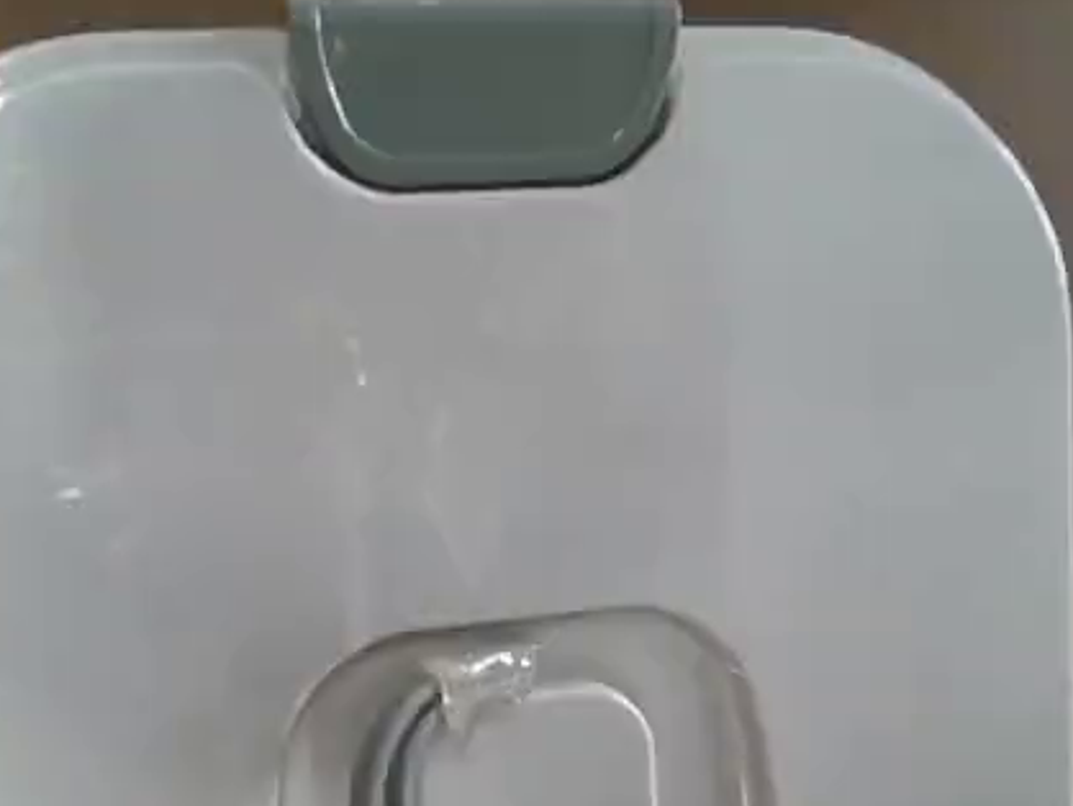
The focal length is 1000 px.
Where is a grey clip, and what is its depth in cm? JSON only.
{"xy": [483, 91], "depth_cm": 16.4}
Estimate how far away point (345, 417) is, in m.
0.174
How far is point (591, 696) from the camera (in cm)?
19.0
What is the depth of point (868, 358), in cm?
18.8
